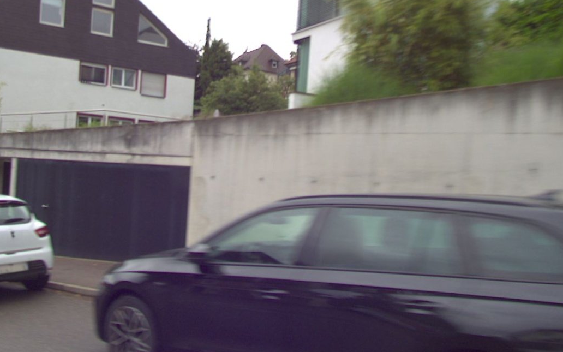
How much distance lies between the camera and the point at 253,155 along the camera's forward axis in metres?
8.98

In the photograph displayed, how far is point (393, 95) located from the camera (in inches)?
354

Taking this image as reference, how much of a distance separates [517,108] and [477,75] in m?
2.85

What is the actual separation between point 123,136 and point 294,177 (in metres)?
4.07

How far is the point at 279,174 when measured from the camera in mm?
8665

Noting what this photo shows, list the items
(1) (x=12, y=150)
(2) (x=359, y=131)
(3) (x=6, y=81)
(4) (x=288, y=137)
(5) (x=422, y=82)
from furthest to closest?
1. (3) (x=6, y=81)
2. (1) (x=12, y=150)
3. (5) (x=422, y=82)
4. (4) (x=288, y=137)
5. (2) (x=359, y=131)

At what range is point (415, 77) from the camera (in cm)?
971

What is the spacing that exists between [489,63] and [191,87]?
22.0 meters

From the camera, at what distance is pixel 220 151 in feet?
30.7

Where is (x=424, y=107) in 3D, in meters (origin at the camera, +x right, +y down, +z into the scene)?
(1.86, -0.87, 7.46)

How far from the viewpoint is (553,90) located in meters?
6.67

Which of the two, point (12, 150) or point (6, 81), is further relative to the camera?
point (6, 81)

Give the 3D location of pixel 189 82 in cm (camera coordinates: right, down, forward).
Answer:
(-516, -508, 2985)

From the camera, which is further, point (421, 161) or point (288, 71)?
point (288, 71)

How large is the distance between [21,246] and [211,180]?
3.46m

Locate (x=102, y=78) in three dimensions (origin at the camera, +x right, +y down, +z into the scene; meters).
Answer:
(-9.37, -4.94, 27.56)

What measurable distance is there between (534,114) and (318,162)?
2.88 metres

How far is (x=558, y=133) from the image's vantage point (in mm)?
6614

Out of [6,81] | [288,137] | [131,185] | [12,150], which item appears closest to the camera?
[288,137]

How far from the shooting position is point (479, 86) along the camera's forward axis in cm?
841

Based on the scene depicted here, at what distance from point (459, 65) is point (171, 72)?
22.2 metres

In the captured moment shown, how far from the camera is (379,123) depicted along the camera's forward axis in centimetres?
782

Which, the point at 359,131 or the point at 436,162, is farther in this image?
the point at 359,131
